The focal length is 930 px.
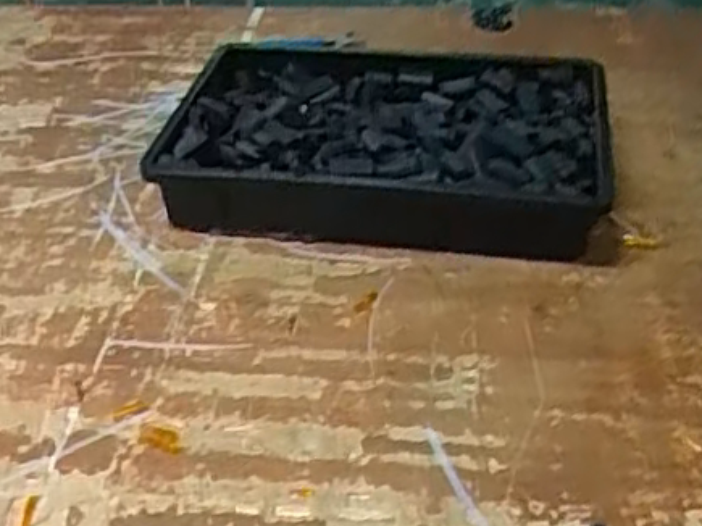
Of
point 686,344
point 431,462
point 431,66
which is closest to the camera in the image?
point 431,462

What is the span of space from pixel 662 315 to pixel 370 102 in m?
0.34

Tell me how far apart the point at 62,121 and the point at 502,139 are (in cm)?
42.6

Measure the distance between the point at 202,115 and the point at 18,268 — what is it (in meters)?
0.20

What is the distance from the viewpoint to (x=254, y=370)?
641mm

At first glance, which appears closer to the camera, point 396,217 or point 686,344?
point 686,344

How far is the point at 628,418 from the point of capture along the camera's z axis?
0.60 meters

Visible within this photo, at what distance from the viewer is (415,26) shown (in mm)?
1085

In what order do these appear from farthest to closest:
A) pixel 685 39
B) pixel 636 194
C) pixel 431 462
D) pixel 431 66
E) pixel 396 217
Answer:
pixel 685 39 → pixel 431 66 → pixel 636 194 → pixel 396 217 → pixel 431 462

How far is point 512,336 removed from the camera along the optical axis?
2.180ft

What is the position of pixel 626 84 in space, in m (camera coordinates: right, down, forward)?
(0.288, -0.186, 0.971)

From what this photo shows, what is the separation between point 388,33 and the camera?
1080mm

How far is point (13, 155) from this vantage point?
886 millimetres

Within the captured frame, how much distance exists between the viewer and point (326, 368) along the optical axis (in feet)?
2.10

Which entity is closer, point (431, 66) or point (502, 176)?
point (502, 176)

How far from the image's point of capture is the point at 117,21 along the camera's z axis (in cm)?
106.8

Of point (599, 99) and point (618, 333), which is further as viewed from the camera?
point (599, 99)

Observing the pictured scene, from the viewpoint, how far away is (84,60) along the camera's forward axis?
1021mm

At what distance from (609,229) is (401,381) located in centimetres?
24.5

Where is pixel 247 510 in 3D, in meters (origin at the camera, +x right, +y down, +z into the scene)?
(-0.062, 0.148, 0.549)

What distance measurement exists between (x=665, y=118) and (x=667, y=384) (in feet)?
1.21

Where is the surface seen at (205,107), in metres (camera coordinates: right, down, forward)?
(-0.126, -0.135, 0.811)

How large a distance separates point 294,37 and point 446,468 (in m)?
0.64
